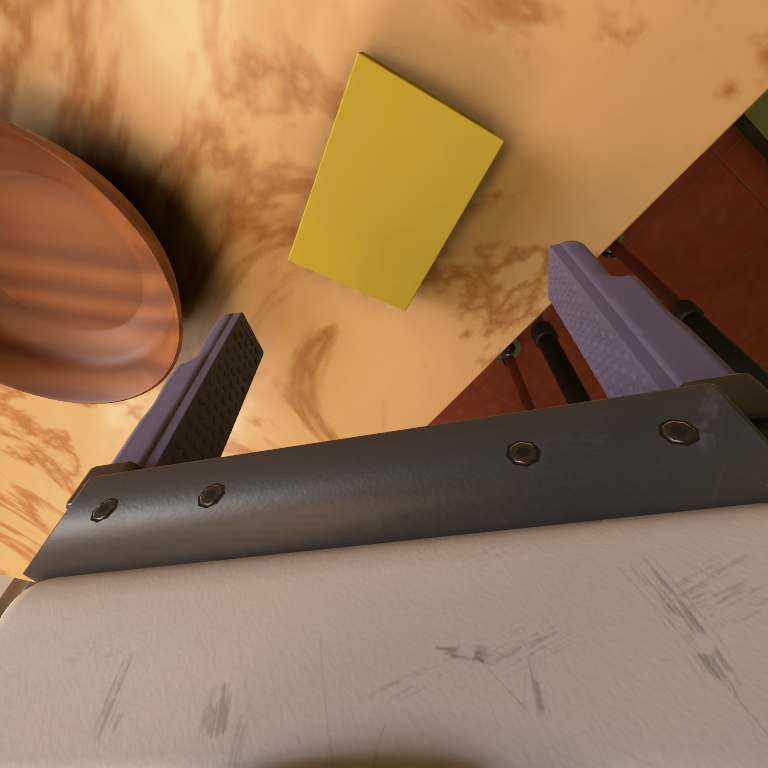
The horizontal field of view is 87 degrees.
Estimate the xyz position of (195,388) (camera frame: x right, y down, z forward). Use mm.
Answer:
(-55, 1, 119)

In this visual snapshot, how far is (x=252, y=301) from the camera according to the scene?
295mm

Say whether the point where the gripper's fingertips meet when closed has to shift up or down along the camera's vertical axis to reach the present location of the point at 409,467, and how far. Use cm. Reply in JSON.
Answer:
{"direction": "down", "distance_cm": 4.2}

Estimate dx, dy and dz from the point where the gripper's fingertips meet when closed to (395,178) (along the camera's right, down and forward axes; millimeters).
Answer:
(3, -79, 64)

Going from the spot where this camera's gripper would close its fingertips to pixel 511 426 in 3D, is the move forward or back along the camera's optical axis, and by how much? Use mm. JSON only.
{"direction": "back", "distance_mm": 86}

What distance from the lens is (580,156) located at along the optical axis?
9.07 inches

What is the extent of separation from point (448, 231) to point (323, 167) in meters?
0.076

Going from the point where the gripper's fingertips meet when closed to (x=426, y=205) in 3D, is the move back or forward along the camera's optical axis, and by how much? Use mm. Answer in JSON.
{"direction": "forward", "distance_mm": 73}

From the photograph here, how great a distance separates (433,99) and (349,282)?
0.104 meters

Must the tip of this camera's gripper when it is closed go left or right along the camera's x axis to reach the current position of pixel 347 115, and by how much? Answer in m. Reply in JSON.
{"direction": "left", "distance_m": 0.021}

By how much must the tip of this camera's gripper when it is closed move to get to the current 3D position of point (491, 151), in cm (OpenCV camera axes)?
(5.1, -8.8, 5.5)

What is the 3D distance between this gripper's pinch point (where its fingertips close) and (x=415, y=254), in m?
0.104

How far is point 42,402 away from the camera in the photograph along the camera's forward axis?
0.365 m

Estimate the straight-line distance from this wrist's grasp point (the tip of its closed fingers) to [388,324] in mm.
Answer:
156

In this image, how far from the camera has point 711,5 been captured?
189 millimetres

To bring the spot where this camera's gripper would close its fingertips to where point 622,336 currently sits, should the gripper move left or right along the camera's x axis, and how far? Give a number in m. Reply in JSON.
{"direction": "right", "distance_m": 0.051}

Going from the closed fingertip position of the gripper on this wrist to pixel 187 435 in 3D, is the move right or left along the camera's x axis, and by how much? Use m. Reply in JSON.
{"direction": "left", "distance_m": 0.056}

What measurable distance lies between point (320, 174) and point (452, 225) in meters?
0.077

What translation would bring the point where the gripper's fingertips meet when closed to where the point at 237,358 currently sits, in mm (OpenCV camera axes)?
(-55, 20, -7)

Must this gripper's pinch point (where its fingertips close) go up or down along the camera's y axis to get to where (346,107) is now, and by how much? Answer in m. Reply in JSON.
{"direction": "up", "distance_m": 0.103}
